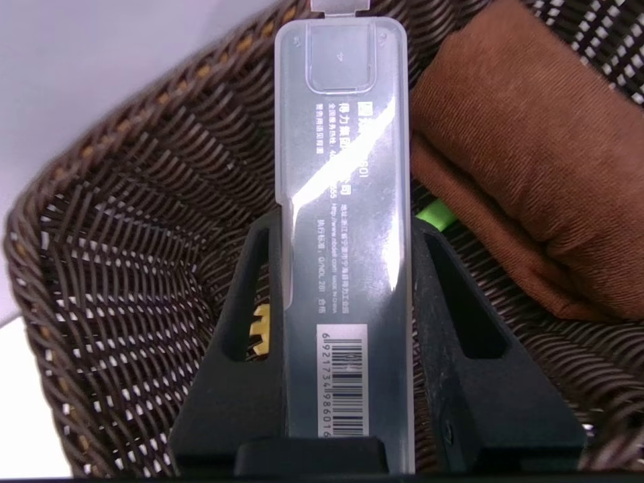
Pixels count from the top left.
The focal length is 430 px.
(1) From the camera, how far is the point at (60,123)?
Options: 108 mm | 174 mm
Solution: 174 mm
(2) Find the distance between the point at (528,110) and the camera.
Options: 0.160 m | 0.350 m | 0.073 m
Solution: 0.160 m
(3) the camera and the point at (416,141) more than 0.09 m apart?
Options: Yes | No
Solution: Yes
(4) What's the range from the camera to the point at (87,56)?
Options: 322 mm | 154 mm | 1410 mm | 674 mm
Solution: 154 mm
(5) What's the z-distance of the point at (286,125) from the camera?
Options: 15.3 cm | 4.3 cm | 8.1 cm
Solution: 15.3 cm
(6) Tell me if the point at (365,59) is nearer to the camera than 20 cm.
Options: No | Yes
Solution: Yes
